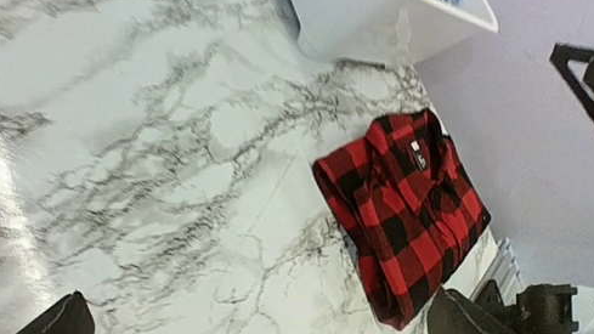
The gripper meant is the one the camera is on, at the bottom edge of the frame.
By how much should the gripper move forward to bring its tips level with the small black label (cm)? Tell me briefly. Approx. 34 centimetres.
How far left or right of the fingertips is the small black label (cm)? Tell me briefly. Should be 20 centimetres right.
